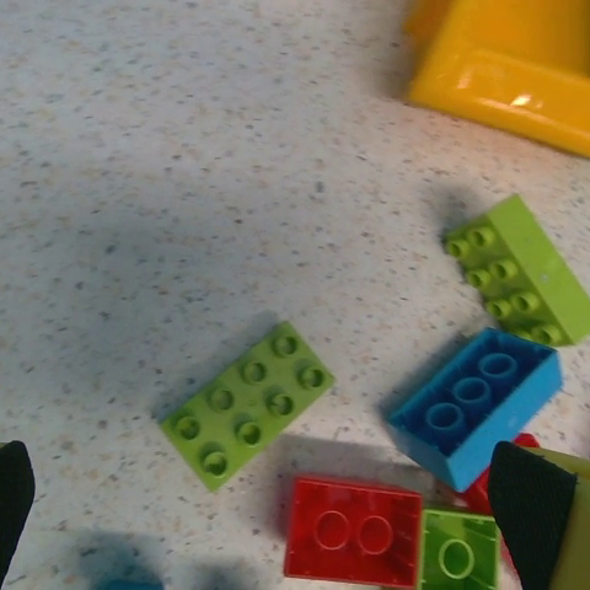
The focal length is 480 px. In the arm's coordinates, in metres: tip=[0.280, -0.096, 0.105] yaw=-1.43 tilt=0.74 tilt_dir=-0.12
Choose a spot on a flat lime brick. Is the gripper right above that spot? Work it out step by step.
Flat lime brick: pixel (248, 402)
Going straight down, the gripper lands at: (209, 441)
Offset right in the picture ≈ 0.014 m
Offset up in the picture ≈ 0.014 m
Picture right, in the arm's axes = (cos(yaw), sin(yaw)) = (cos(-1.43), sin(-1.43)) = (0.140, -0.990)
Picture up, in the arm's axes = (-sin(yaw), cos(yaw)) = (0.990, 0.140)
Move = offset right × picture right + offset up × picture up = 0.014 × (0.140, -0.990) + 0.014 × (0.990, 0.140) = (0.016, -0.012) m
Target = tip + move = (0.280, -0.096) + (0.016, -0.012) = (0.296, -0.108) m
Distance to move = √(0.016² + (-0.012)²) = 0.02000 m
Lined up (within 0.02 m)? 0.02000 ≥ 0.02, so no
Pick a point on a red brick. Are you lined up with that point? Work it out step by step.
Red brick: pixel (352, 530)
Going straight down, the gripper lands at: (209, 441)
Offset right in the picture ≈ 0.049 m
Offset up in the picture ≈ -0.030 m
Picture right, in the arm's axes = (cos(yaw), sin(yaw)) = (cos(-1.43), sin(-1.43)) = (0.140, -0.990)
Picture up, in the arm's axes = (-sin(yaw), cos(yaw)) = (0.990, 0.140)
Move = offset right × picture right + offset up × picture up = 0.049 × (0.140, -0.990) + (-0.030) × (0.990, 0.140) = (-0.023, -0.053) m
Target = tip + move = (0.280, -0.096) + (-0.023, -0.053) = (0.257, -0.149) m
Distance to move = √((-0.023)² + (-0.053)²) = 0.058 m
Lined up (within 0.02 m)? 0.058 ≥ 0.02, so no
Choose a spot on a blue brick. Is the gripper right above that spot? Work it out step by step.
Blue brick: pixel (477, 405)
Going straight down, the gripper lands at: (209, 441)
Offset right in the picture ≈ 0.098 m
Offset up in the picture ≈ 0.013 m
Picture right, in the arm's axes = (cos(yaw), sin(yaw)) = (cos(-1.43), sin(-1.43)) = (0.140, -0.990)
Picture up, in the arm's axes = (-sin(yaw), cos(yaw)) = (0.990, 0.140)
Move = offset right × picture right + offset up × picture up = 0.098 × (0.140, -0.990) + 0.013 × (0.990, 0.140) = (0.027, -0.095) m
Target = tip + move = (0.280, -0.096) + (0.027, -0.095) = (0.307, -0.191) m
Distance to move = √(0.027² + (-0.095)²) = 0.099 m
Lined up (within 0.02 m)? 0.099 ≥ 0.02, so no
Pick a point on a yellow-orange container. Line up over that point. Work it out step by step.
Yellow-orange container: pixel (532, 74)
Going straight down, the gripper lands at: (209, 441)
Offset right in the picture ≈ 0.123 m
Offset up in the picture ≈ 0.144 m
Picture right, in the arm's axes = (cos(yaw), sin(yaw)) = (cos(-1.43), sin(-1.43)) = (0.140, -0.990)
Picture up, in the arm's axes = (-sin(yaw), cos(yaw)) = (0.990, 0.140)
Move = offset right × picture right + offset up × picture up = 0.123 × (0.140, -0.990) + 0.144 × (0.990, 0.140) = (0.160, -0.102) m
Target = tip + move = (0.280, -0.096) + (0.160, -0.102) = (0.440, -0.198) m
Distance to move = √(0.160² + (-0.102)²) = 0.190 m
Lined up before moving (within 0.02 m)? 0.190 ≥ 0.02, so no
